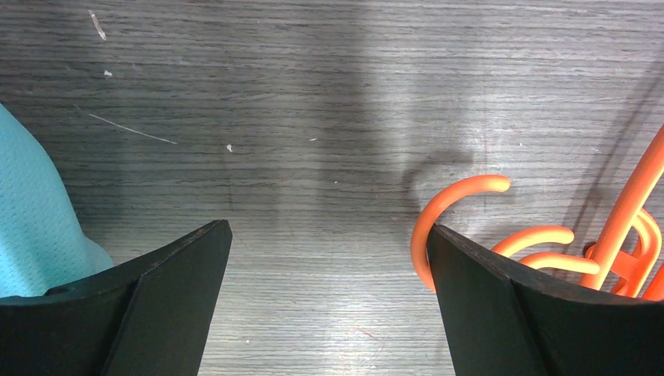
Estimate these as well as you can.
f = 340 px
Tell me if the orange hook at (450, 200) is further right than the fingers.
[A] Yes
[B] No
A
